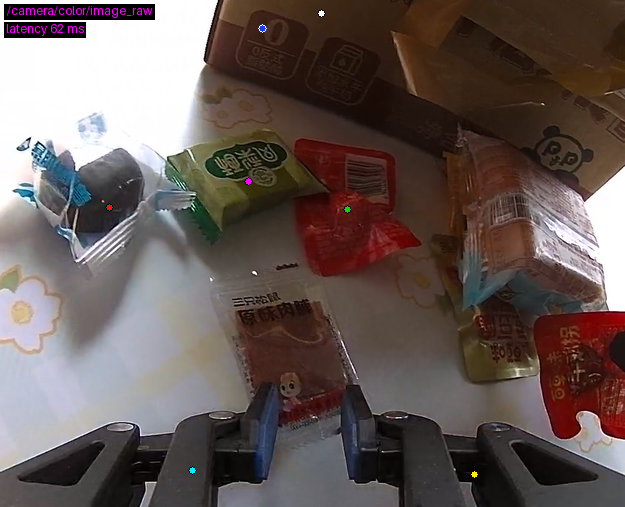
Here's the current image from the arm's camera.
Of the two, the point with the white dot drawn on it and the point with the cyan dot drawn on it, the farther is the point with the white dot drawn on it.
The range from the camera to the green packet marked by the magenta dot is 0.209 meters.
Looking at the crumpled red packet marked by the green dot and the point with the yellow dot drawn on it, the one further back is the crumpled red packet marked by the green dot.
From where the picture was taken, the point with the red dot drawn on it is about 0.168 meters away.
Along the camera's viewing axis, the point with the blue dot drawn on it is 0.247 meters out.
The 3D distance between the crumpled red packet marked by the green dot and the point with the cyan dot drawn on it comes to 0.166 meters.
